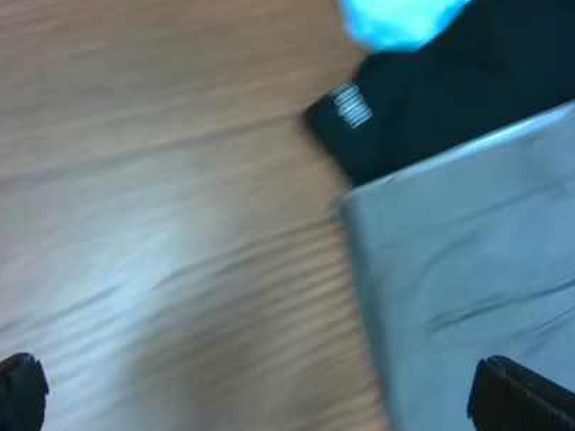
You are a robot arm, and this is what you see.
**Camera distance of the spot at pixel (246, 154)? Give it in cm. Leave out the unit.**
33.2

**Which is the more faraway one, the spot at pixel (74, 102) or the spot at pixel (28, 428)?**
spot at pixel (74, 102)

**Tell me the distance from the camera to the spot at pixel (425, 361). Give it in cm. Leave out the unit.**
31.1

